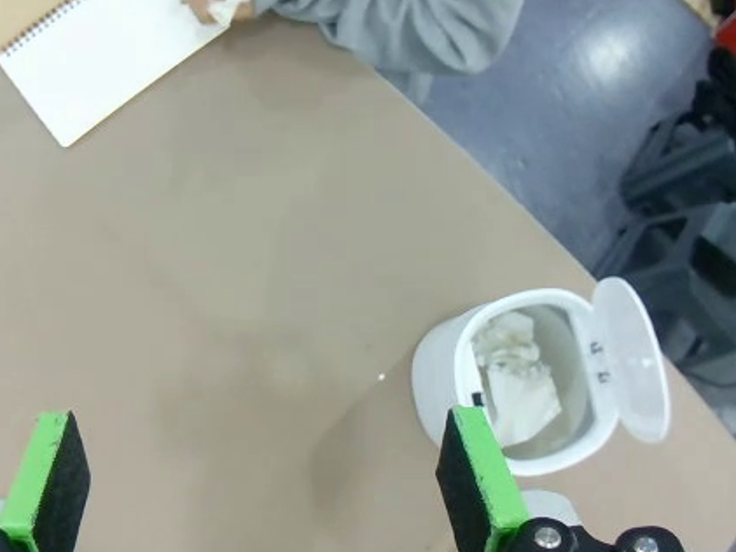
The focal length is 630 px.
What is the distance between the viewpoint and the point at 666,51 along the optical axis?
1.840 metres

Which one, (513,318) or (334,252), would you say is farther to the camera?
(334,252)

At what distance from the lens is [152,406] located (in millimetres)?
528

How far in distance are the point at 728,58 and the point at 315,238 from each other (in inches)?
47.96

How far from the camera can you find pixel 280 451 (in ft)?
1.769

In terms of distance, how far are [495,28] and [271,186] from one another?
0.265m

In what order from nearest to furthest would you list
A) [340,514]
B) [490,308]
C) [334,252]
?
1. [490,308]
2. [340,514]
3. [334,252]

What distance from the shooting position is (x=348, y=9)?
0.569 metres

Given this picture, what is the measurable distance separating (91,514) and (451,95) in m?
1.434

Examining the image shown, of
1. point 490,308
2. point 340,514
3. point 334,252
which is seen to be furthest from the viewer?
point 334,252

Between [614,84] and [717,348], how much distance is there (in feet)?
2.918

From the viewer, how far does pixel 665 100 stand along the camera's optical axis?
70.74 inches

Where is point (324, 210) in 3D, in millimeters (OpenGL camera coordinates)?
(-40, 61, -586)

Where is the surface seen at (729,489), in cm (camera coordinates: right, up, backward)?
(41.1, -23.8, -60.9)

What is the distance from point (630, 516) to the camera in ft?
1.911

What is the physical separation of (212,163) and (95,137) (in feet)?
0.393

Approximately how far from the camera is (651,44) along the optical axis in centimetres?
183.1

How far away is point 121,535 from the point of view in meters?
0.501

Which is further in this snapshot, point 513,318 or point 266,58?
point 266,58

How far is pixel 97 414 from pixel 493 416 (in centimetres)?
33.7

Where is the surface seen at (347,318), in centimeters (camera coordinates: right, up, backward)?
(-1.9, -3.8, -57.1)

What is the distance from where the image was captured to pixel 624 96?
176.8 cm
